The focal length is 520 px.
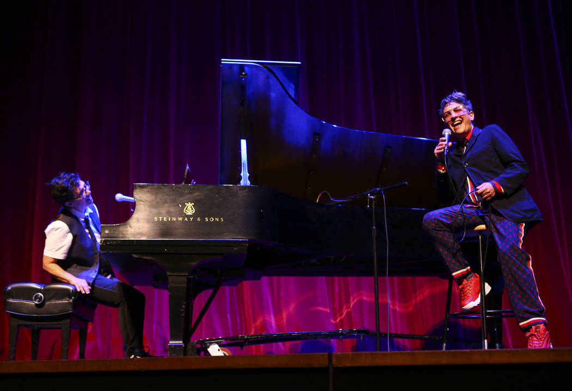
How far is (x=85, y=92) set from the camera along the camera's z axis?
5.18m

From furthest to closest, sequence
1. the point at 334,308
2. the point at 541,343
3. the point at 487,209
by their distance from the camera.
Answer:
the point at 334,308 → the point at 487,209 → the point at 541,343

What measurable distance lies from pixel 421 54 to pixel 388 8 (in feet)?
1.98

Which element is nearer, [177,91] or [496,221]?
[496,221]

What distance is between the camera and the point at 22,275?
488 centimetres

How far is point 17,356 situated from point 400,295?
3.55m

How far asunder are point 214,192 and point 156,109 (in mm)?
2825

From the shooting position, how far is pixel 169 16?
5.34m

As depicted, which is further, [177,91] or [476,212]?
[177,91]

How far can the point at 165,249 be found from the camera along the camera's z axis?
2.56m

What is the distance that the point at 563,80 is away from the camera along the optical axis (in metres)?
5.48

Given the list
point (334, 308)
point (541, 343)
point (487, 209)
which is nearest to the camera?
point (541, 343)

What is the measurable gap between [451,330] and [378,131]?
6.74 ft

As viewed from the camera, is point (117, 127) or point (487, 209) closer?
point (487, 209)

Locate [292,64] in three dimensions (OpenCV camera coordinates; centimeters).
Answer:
(4, -82, 327)

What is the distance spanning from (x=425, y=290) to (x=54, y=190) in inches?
133

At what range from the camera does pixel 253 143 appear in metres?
3.32

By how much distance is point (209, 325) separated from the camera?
15.6ft

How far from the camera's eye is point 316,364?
1.45 metres

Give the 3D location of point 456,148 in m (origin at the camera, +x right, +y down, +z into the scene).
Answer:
(1.09, -0.30, 3.32)

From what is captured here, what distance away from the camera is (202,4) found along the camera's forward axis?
17.7 feet

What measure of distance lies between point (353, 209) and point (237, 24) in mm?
3007

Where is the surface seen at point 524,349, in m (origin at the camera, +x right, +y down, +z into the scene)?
(0.67, 0.43, 1.45)
